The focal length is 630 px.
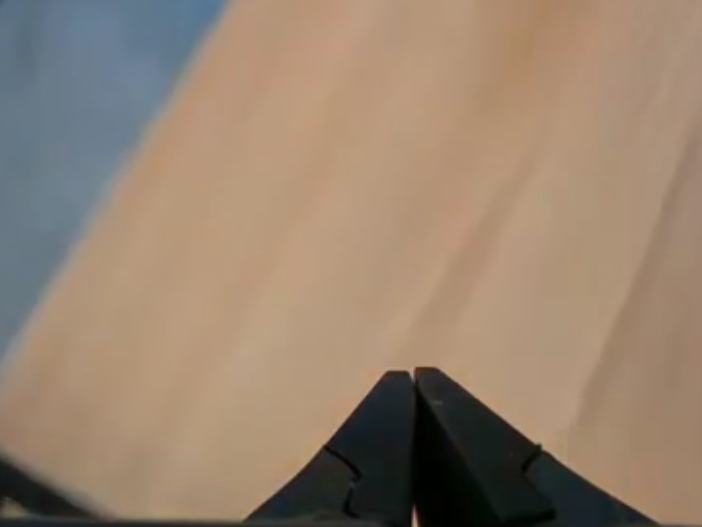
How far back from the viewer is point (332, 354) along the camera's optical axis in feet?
0.72

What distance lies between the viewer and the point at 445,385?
0.10m

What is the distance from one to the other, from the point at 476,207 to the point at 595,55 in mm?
77

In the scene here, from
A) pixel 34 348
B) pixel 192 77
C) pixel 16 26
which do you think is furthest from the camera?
pixel 16 26

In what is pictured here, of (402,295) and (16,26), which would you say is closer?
(402,295)

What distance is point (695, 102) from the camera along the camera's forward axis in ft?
0.77

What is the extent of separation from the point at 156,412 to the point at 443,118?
15.1cm

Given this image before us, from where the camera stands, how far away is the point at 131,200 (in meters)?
0.25

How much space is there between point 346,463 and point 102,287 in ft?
0.63

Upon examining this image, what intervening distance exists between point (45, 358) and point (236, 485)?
8.6 centimetres

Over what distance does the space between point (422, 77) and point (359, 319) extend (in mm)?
100

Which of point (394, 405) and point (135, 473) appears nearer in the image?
point (394, 405)

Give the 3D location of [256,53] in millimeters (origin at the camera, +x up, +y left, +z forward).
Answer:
(87, 39, 264)

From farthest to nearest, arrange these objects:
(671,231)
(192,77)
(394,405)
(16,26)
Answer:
1. (16,26)
2. (671,231)
3. (192,77)
4. (394,405)

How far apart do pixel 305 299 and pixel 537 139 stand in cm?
10.4

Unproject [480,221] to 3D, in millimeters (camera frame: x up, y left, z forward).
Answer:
(15, -47, 229)

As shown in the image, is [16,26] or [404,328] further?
[16,26]

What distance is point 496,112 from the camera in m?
0.24

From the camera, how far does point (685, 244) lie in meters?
0.36

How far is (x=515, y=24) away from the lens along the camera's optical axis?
0.827 ft

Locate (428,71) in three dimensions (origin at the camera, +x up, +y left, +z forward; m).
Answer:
(0.075, -0.030, 0.251)

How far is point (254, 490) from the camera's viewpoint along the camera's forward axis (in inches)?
8.18

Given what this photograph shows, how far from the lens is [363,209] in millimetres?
236
